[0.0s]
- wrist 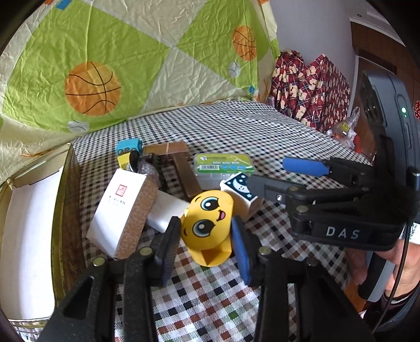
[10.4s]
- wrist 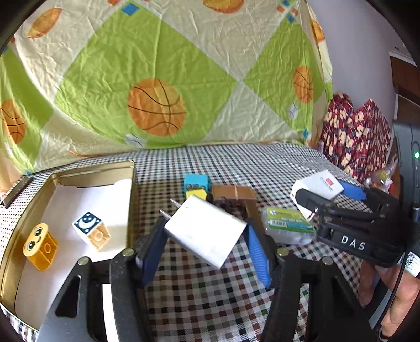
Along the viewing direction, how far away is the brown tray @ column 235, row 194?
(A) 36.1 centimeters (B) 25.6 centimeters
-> B
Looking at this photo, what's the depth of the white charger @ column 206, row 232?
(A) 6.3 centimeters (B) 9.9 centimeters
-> B
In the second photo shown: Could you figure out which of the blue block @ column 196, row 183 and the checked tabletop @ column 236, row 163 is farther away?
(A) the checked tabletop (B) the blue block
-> A
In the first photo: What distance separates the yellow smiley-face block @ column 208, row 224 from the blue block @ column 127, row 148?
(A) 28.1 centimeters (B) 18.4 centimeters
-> B
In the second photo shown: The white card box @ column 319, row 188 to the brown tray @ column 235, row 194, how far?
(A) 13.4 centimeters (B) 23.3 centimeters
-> A
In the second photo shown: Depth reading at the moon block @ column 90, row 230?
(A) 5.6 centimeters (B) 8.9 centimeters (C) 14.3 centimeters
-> C
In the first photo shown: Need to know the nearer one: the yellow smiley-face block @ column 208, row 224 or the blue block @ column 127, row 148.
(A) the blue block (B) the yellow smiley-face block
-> B
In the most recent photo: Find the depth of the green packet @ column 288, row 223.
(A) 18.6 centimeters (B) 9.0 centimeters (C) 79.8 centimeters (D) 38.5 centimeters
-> A
